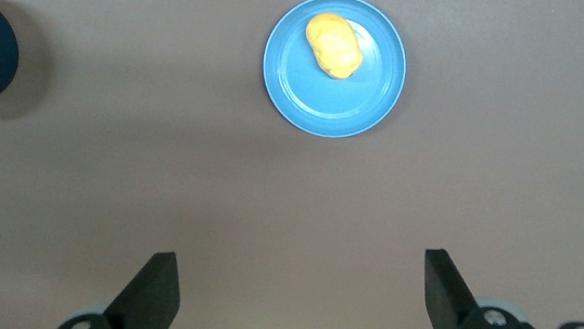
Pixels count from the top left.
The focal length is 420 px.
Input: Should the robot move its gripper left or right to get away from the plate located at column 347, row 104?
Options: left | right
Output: left
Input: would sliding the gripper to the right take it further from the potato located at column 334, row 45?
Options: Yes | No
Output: No
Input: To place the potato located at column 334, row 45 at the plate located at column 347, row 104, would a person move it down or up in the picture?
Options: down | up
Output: down
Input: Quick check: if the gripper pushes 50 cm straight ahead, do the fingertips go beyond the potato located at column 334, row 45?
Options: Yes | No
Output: Yes
